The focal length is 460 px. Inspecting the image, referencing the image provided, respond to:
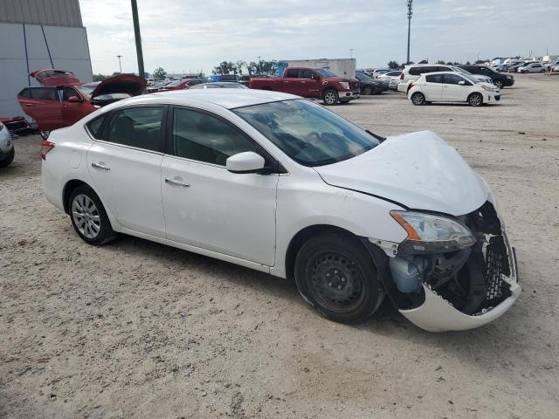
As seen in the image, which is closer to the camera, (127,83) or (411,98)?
(127,83)

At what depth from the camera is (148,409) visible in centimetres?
260

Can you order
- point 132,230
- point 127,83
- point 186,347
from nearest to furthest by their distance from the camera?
point 186,347
point 132,230
point 127,83

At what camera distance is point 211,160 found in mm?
3770

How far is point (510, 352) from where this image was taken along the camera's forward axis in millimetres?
2979

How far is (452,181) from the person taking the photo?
3.25 meters

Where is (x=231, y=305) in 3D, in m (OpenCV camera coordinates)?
(-0.39, 0.78, 3.70)

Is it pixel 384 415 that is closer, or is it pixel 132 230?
pixel 384 415

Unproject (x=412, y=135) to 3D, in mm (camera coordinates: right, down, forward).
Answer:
(1238, -686, 4234)

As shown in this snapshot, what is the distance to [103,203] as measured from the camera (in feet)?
14.9

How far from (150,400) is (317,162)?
6.47 ft

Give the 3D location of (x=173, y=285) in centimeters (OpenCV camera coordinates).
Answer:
(-94, 68, 404)

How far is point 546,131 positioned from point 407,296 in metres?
11.3

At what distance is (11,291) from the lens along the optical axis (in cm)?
402

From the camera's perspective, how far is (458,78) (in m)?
20.2

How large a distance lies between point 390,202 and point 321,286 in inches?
32.4

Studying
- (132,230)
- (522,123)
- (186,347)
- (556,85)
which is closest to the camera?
(186,347)

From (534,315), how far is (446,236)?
116 centimetres

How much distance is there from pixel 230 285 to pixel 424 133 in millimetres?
2283

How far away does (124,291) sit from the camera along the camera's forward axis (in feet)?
13.0

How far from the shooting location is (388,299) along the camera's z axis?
3.62 m

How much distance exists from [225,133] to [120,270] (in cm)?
175

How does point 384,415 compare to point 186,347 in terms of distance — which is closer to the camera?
point 384,415
